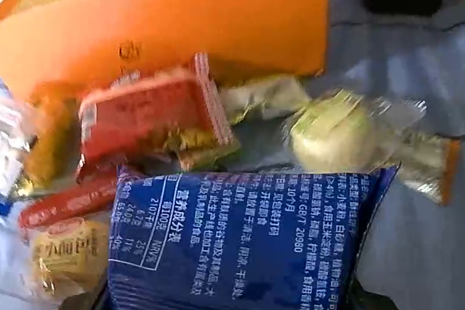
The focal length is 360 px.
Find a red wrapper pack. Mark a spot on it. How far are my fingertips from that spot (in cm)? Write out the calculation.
Where the fingertips would meet: pixel (233, 267), depth ~ 12.9 cm
Red wrapper pack: pixel (168, 111), depth ~ 25.2 cm
Ahead = object depth - fingertip depth = 25.2 - 12.9 = 12.3 cm
Right of the fingertips ~ -4.6 cm
Down from the fingertips ~ -7.7 cm
Total distance = sqrt(ahead**2 + right**2 + down**2) = sqrt(12.3**2 + (-4.6)**2 + (-7.7)**2) = 15.2 cm
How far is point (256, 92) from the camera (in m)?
0.269
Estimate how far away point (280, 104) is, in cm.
26.3
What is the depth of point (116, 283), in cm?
9.2
